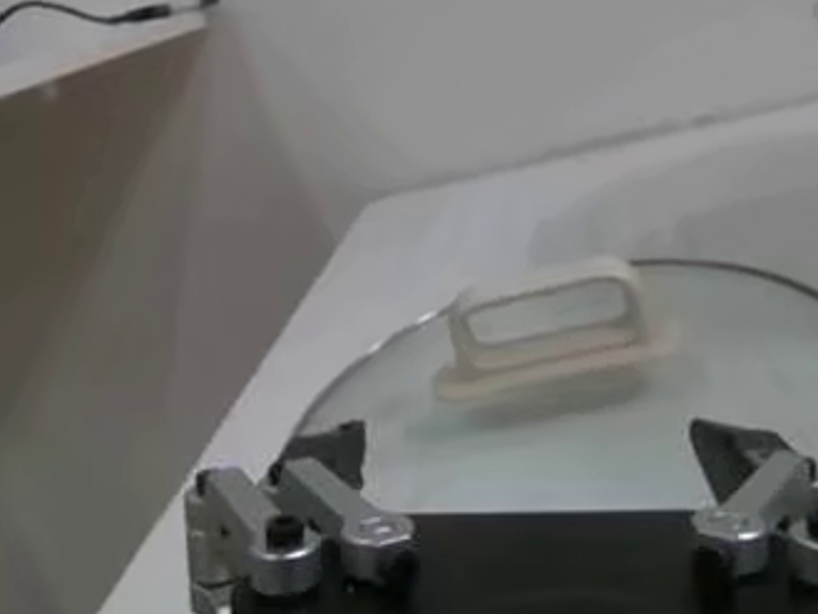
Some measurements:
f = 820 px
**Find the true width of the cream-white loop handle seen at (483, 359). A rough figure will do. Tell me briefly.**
My estimate is 0.04 m.

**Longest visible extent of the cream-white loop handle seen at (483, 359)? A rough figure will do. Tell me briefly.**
Looks like 0.09 m.

